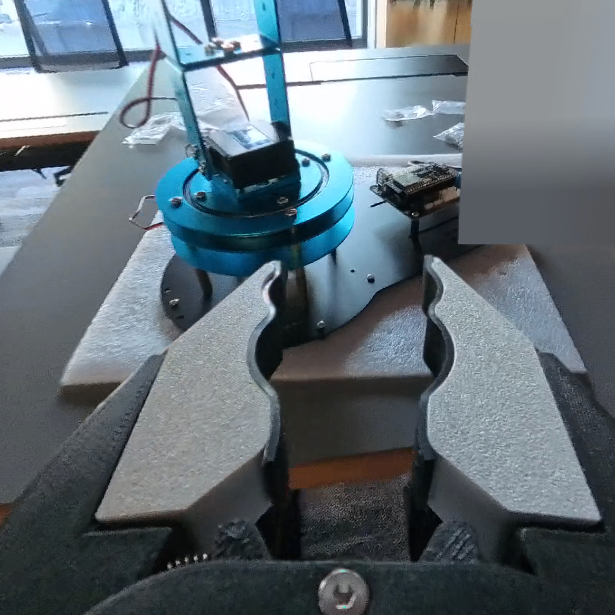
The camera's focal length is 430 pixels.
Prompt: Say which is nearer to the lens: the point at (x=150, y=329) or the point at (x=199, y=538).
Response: I'd say the point at (x=199, y=538).

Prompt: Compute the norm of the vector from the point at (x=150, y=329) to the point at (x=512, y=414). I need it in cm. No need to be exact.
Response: approx 26 cm

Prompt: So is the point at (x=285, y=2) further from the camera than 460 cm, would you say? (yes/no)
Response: No

